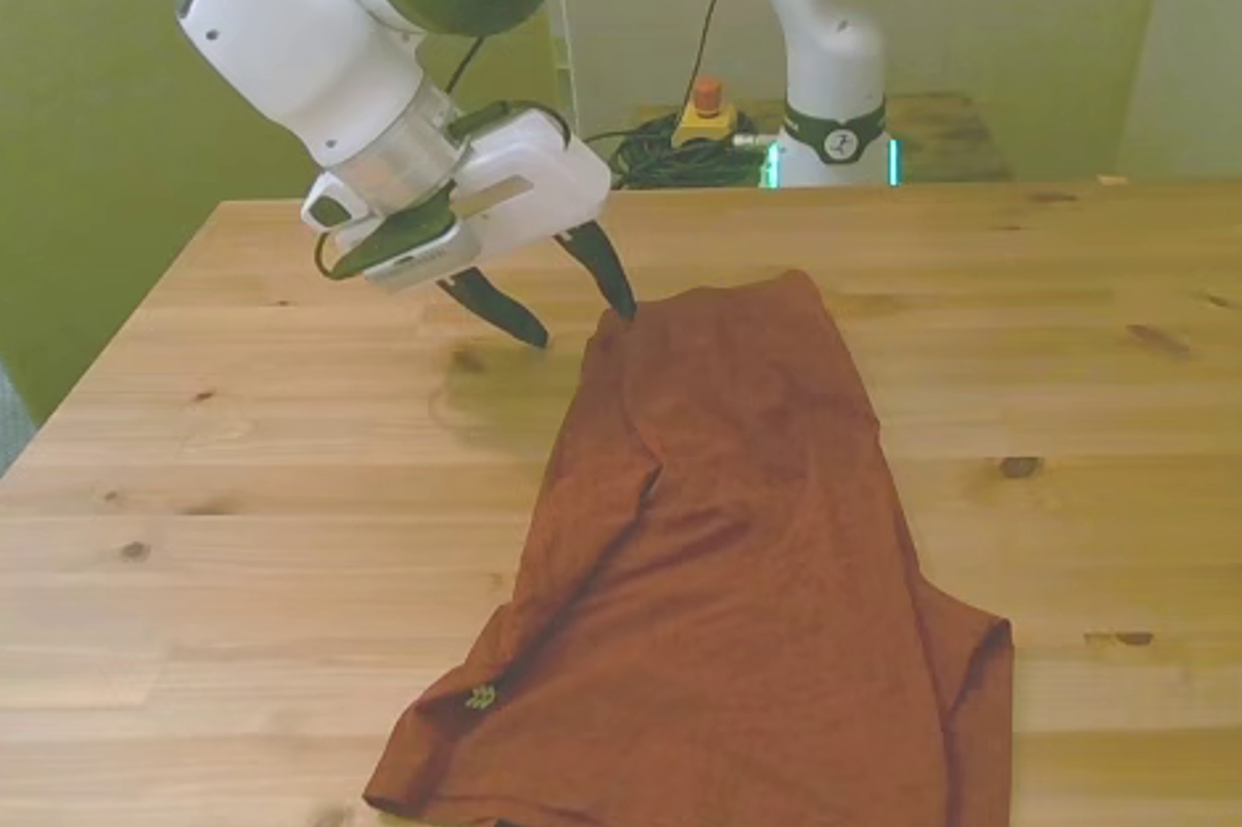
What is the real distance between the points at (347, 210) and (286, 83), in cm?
10.8
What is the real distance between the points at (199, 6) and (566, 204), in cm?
23.3
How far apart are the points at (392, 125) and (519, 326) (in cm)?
21.3
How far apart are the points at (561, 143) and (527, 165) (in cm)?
2.6
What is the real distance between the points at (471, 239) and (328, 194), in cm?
9.5
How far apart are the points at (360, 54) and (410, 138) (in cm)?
5.6
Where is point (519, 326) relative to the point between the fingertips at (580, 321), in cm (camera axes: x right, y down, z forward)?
-4.6, 0.4, 0.4
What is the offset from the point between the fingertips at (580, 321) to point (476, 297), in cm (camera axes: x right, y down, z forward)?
-7.3, -1.8, -2.0
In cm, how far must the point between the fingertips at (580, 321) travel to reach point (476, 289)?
7.9
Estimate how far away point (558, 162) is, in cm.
63.8
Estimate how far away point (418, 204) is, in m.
0.66
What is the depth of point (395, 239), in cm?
71.2
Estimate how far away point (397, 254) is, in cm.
72.3
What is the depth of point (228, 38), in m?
0.57
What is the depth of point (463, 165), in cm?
64.6
